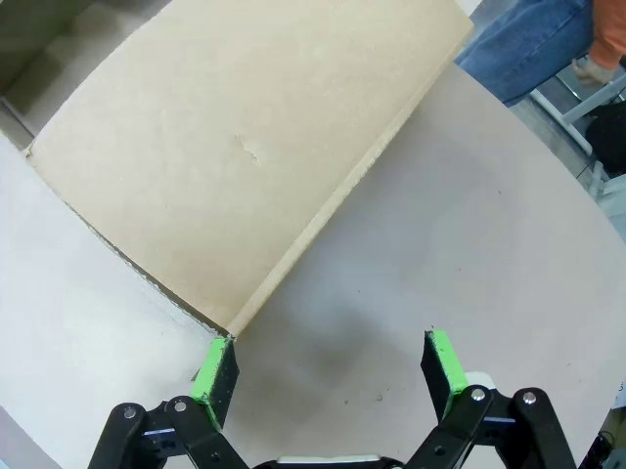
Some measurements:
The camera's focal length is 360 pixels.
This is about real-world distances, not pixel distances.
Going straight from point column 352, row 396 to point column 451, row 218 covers 149 mm.
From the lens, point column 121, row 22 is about 299 mm away.
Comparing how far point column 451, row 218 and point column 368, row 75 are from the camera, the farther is point column 451, row 218.
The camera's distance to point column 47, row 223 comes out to 155 mm.
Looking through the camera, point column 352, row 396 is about 235 mm away.
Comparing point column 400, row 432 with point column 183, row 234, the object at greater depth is point column 400, row 432.
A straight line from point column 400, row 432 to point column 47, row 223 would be 266 mm long.
